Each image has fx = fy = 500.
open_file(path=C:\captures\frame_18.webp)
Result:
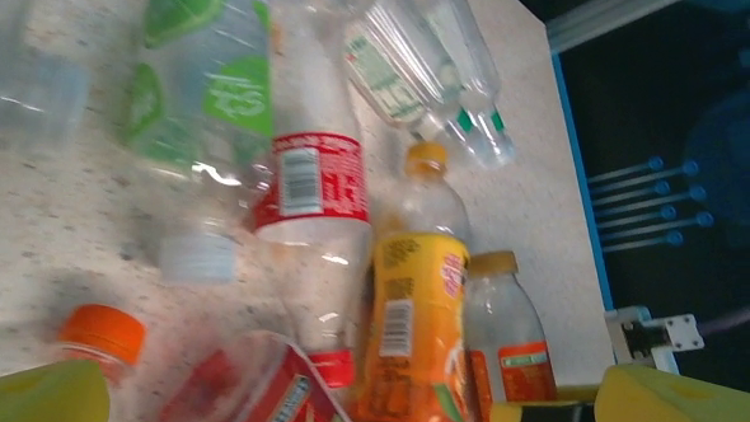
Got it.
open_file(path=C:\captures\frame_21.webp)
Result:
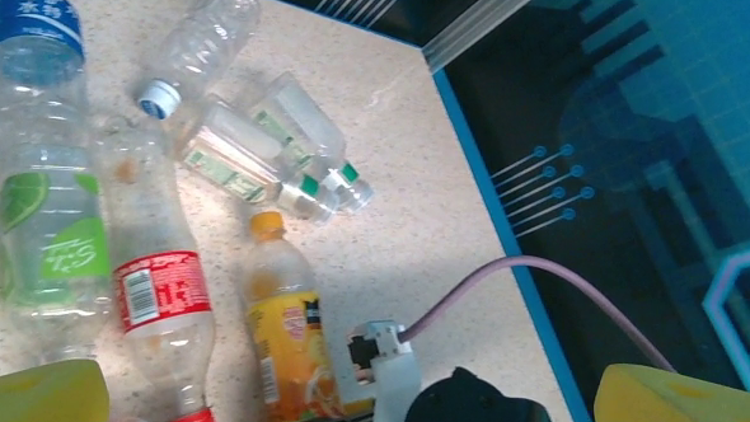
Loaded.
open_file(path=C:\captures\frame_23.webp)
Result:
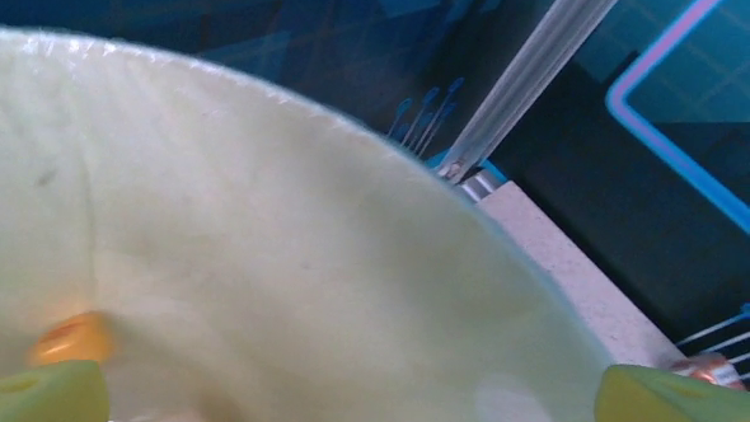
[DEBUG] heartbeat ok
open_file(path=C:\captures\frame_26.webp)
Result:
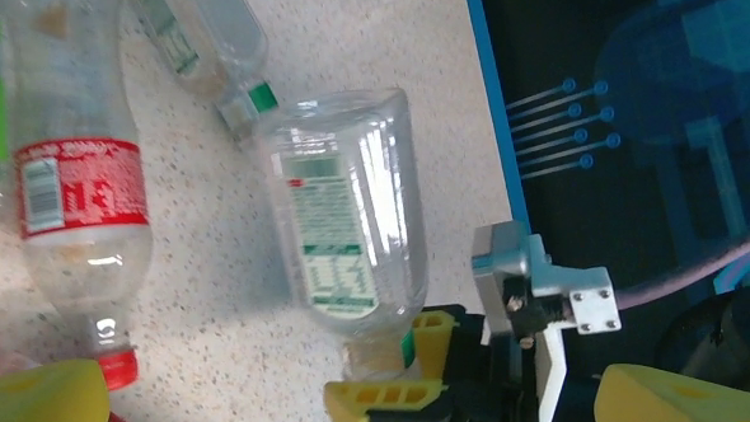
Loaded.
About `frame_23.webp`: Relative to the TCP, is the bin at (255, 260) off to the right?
No.
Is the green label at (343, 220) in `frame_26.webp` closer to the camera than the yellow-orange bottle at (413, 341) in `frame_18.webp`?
Yes.
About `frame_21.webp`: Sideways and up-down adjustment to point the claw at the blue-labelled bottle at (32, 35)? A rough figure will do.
Left by 9 inches, up by 1 inch.
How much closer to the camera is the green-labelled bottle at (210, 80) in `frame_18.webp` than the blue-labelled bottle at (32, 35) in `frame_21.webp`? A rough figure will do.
5 inches.
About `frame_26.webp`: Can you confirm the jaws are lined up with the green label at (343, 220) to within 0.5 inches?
No.
